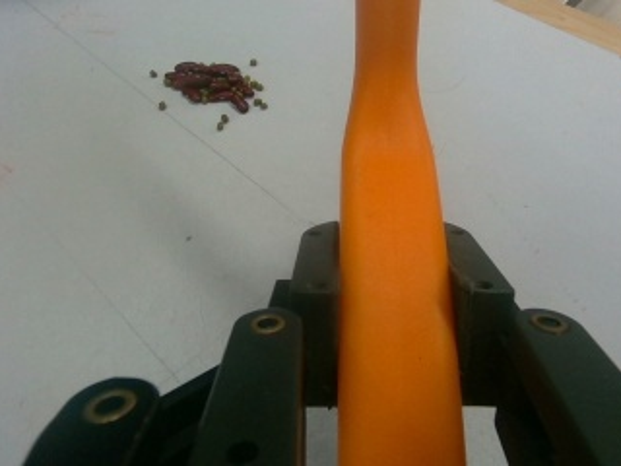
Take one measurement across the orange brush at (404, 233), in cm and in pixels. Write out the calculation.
True size ≈ 2.2 cm
Endpoints: (340, 233), (443, 233)
Size in pixels = 443 − 340 = 103 px
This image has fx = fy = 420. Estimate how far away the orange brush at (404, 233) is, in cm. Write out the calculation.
Distance from the camera = focal length × true size ÷ size in pixels = 420 × 2.2 ÷ 103 = 9.0 cm
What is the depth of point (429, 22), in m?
0.345
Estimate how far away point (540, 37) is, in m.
0.345
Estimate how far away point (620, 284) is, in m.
0.208
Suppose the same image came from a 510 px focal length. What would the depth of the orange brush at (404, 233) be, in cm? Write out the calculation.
Distance from the camera = focal length × true size ÷ size in pixels = 510 × 2.2 ÷ 103 = 10.9 cm
